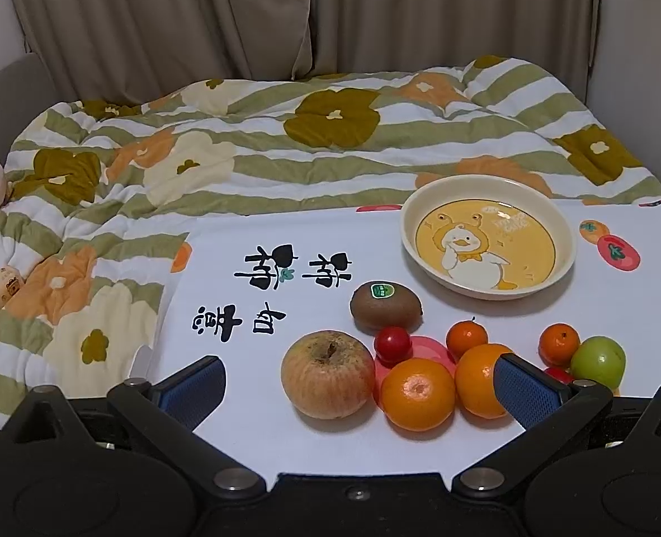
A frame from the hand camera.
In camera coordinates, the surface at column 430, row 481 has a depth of 60 mm.
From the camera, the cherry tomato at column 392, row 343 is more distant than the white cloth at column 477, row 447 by 56 mm.
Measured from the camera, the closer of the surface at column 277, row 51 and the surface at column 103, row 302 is the surface at column 103, row 302.
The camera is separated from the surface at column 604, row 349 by 285 mm.
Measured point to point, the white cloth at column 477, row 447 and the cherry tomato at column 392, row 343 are 115 mm apart.
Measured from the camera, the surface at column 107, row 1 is 1133 mm away.
